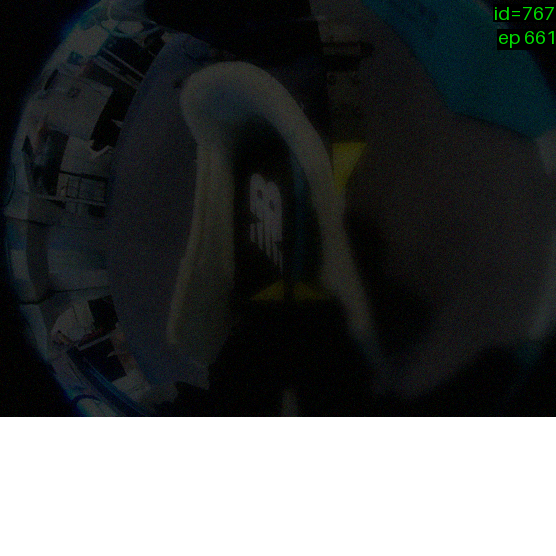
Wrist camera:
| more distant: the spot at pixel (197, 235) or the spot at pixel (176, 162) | the spot at pixel (176, 162) |
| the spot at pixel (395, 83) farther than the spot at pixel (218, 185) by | 0.048 metres |
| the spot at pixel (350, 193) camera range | 0.146 metres |
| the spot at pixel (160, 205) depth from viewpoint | 0.200 metres |
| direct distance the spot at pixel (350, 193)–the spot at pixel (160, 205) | 0.231 metres |
